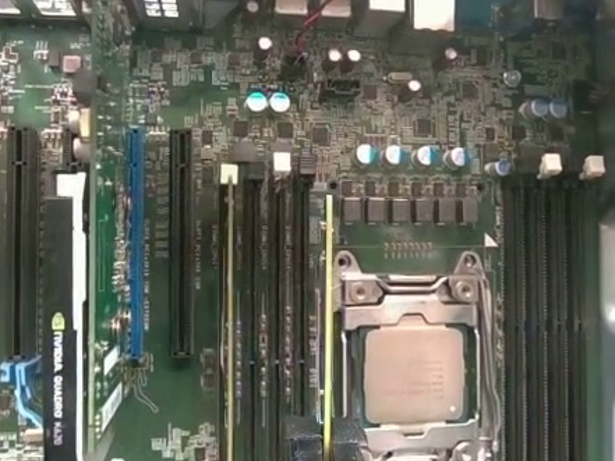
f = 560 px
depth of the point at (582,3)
9.6 inches
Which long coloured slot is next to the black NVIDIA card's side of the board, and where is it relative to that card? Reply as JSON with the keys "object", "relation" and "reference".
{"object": "blue slot", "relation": "to the right of", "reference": "black NVIDIA card"}
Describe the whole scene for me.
The camera looks down at a green computer motherboard packed with small components and long slots. A black NVIDIA Quadro card stands on the left, and a processor sits in a silver metal frame toward the lower right. Black memory slots run along both sides of the processor.
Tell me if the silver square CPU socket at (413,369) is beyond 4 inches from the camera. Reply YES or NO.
YES
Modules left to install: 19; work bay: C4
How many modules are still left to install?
There are 19 modules left to install.
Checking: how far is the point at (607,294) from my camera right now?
10.0 inches
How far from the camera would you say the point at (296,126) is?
9.2 inches
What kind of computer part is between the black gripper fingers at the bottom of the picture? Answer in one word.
RAM
